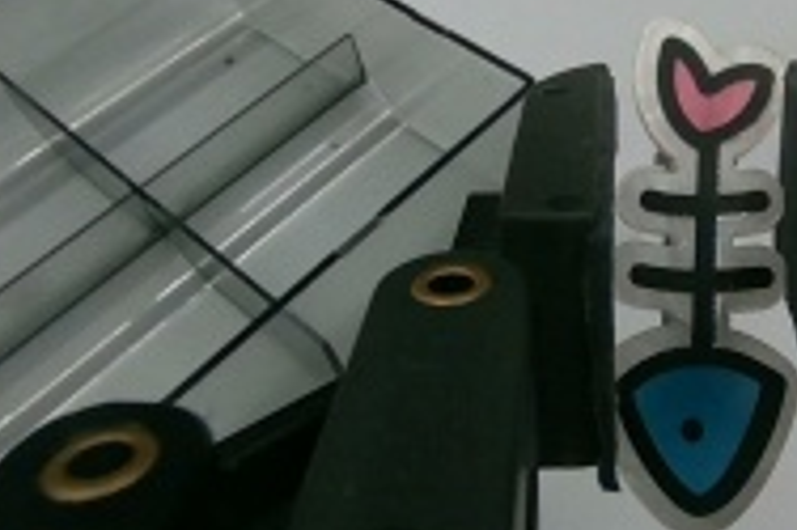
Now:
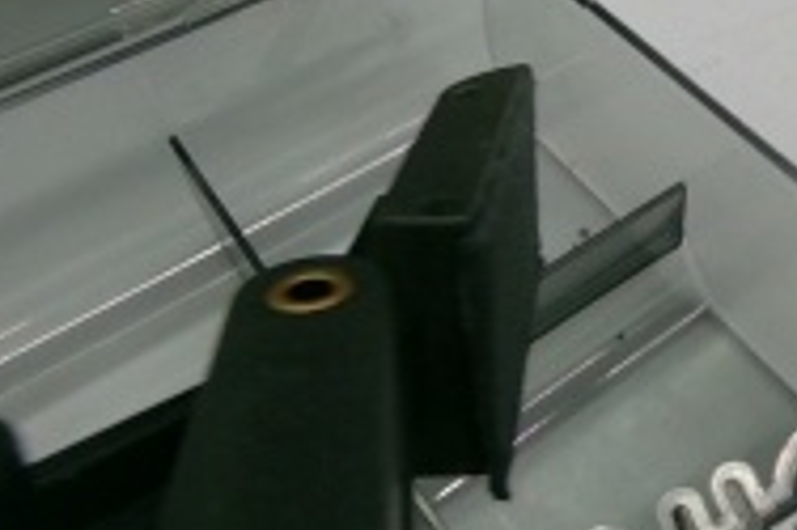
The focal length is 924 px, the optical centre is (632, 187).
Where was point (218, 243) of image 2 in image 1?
[50, 138]
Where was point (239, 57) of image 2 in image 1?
[32, 10]
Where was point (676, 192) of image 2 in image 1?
[346, 40]
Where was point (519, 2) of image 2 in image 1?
out of view
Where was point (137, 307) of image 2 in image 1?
out of view
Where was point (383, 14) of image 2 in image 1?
out of view
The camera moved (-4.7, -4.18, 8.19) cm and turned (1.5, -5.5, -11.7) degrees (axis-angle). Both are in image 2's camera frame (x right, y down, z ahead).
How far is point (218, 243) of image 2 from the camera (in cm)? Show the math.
Same point in image 1: (50, 138)
Lens distortion: small
Corrected for the turn = (50, 138) rotated by (-1.5, 5.5, 11.7) degrees = (186, 62)
Disparity in y = 62 - 243 = -181 px
Pixels from centre = 62 - 187 = -125 px
Depth = (focal length · move down - pixels from centre · move ahead) / disparity = (924 · (-4.18) - (-125) · 8.19) / (-181) = (-3862.32 - (-1023.75)) / (-181) = -2838.57 / (-181) = 15.7 cm
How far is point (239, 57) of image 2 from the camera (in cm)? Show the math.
Same point in image 1: (32, 10)
Lens distortion: small
Corrected for the turn = (32, 10) rotated by (-1.5, 5.5, 11.7) degrees = (196, -59)
Disparity in y = -59 - 57 = -116 px
Pixels from centre = -59 - 187 = -246 px
Depth = (focal length · move down - pixels from centre · move ahead) / disparity = (924 · (-4.18) - (-246) · 8.19) / (-116) = (-3862.32 - (-2014.74)) / (-116) = -1847.58 / (-116) = 15.9 cm
